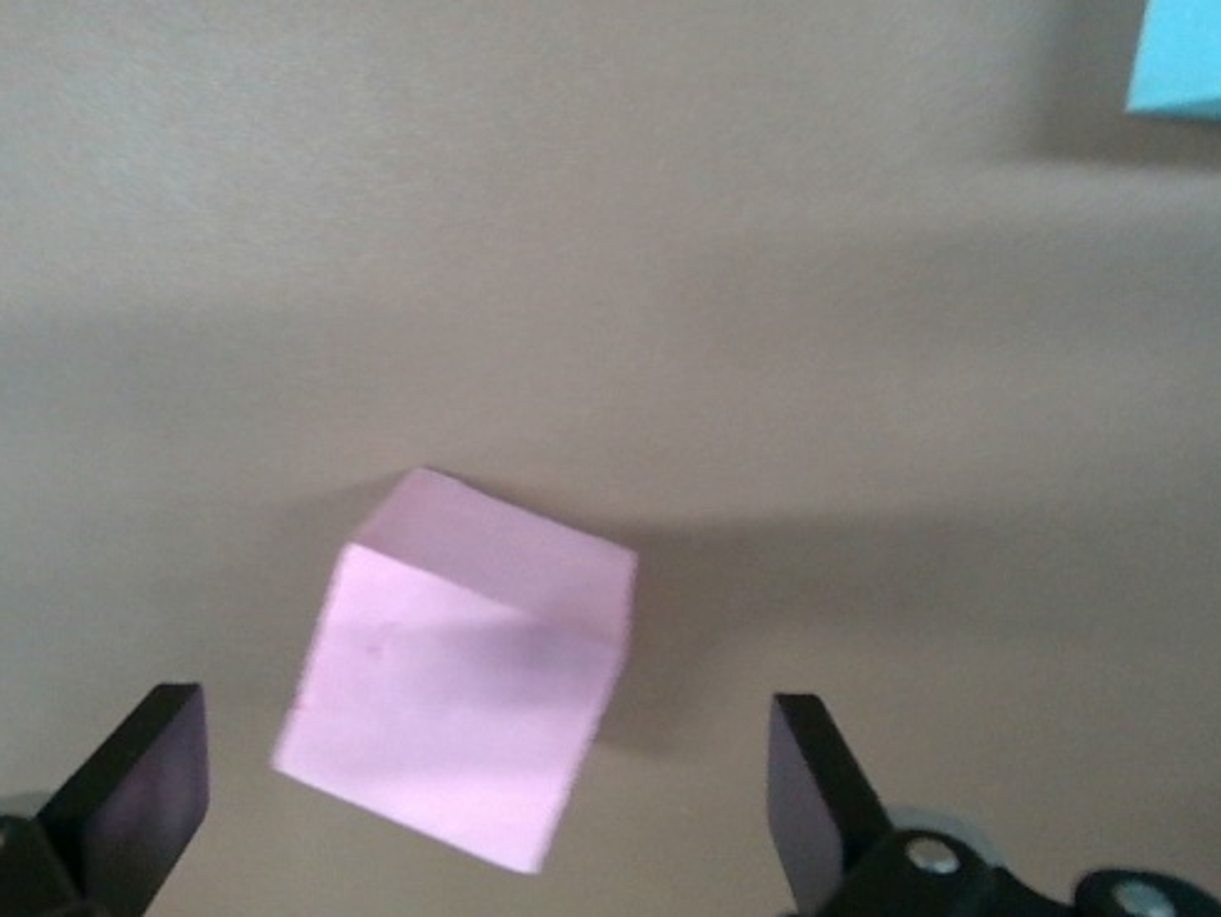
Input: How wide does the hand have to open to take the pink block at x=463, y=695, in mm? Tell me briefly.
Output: roughly 63 mm
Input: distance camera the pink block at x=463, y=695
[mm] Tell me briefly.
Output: Looks like 204 mm.
